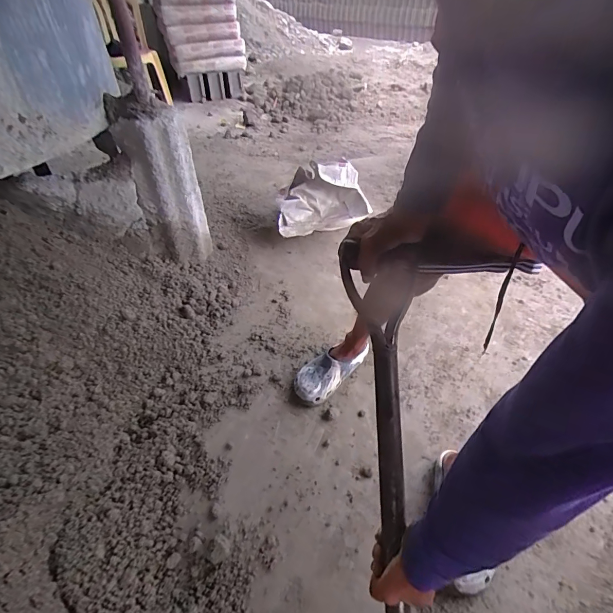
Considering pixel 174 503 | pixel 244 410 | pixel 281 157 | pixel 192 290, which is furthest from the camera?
pixel 281 157

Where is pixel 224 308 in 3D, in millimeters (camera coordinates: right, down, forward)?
(-281, 7, 1252)

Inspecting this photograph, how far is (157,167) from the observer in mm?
1134

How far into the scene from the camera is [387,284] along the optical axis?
0.538 m

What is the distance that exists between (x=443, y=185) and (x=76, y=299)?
93.0cm

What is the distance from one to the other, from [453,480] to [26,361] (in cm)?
91.0

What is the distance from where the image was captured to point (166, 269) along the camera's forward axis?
4.188 ft

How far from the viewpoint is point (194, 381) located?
1030 mm

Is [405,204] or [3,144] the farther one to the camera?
[3,144]

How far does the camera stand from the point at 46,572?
0.619m

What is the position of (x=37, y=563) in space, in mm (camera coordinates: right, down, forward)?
(-447, 427, 610)

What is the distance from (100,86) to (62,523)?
1.154 meters

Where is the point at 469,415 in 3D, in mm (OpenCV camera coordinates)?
(434, 289, 972)

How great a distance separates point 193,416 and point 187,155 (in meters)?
0.822

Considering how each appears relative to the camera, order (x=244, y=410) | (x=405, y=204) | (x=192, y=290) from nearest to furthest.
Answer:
(x=405, y=204), (x=244, y=410), (x=192, y=290)

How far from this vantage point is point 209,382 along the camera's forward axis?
3.376ft

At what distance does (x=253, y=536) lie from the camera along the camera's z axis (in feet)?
2.508

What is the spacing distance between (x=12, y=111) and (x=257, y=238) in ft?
2.923

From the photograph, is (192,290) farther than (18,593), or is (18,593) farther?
(192,290)

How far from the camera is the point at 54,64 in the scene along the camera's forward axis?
0.914m

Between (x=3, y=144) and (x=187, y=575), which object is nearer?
(x=187, y=575)

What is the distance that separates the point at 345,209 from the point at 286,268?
350 mm

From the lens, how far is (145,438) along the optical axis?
0.860 m
